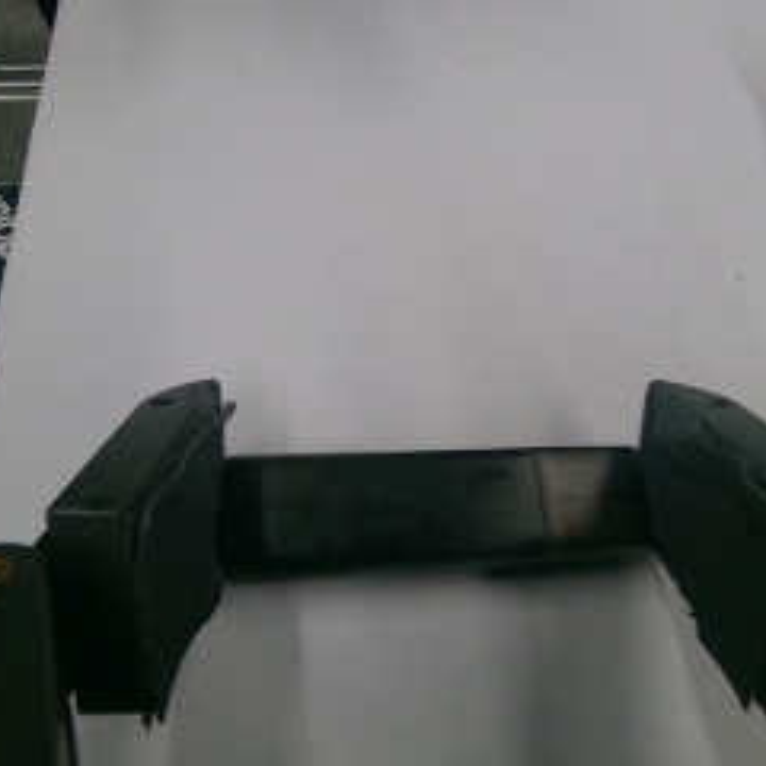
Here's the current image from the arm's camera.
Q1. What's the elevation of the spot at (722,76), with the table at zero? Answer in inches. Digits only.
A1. 0.0

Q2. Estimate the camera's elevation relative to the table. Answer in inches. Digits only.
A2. 4.1

